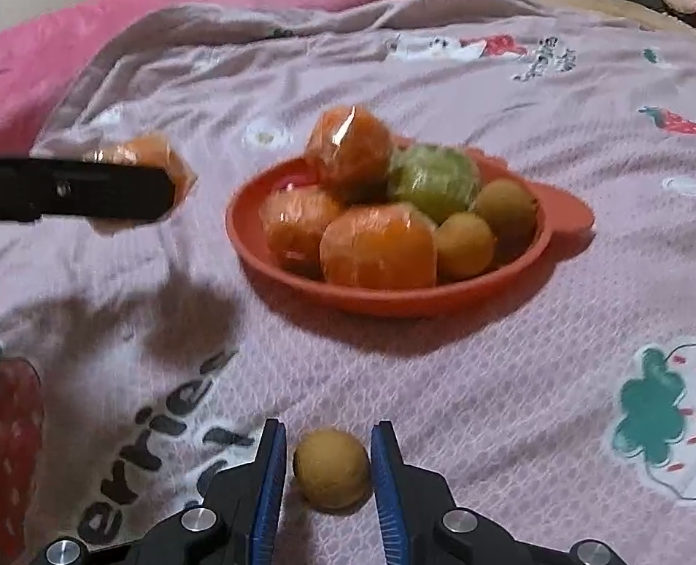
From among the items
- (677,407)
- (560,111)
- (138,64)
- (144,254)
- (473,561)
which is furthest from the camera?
(138,64)

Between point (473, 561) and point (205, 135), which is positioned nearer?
point (473, 561)

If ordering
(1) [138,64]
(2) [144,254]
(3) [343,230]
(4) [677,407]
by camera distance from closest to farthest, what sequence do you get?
1. (4) [677,407]
2. (3) [343,230]
3. (2) [144,254]
4. (1) [138,64]

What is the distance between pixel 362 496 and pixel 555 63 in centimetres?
45.8

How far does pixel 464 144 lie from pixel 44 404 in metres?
0.259

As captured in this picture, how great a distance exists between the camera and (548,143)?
237 mm

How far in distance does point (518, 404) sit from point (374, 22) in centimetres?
56.0

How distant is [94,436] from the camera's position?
14.1 cm

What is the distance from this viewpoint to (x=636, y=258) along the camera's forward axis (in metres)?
0.156

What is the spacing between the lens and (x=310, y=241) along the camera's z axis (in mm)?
180

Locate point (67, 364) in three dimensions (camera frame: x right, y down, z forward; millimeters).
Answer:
(-124, 34, 168)

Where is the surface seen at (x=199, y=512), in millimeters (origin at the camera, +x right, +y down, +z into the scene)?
(-28, 43, 73)

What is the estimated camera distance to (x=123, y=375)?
160mm

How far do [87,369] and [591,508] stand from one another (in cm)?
19.1

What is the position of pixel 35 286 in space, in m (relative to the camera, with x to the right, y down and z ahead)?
(-0.176, -0.002, 0.209)

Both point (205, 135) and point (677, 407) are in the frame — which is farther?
point (205, 135)

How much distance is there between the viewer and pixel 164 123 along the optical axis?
34.2 centimetres

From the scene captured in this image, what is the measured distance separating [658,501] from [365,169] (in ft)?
0.526

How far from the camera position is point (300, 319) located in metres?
0.168

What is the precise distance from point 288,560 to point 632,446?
4.03 inches

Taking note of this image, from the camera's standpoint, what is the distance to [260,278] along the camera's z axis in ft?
0.624

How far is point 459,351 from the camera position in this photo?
140 mm
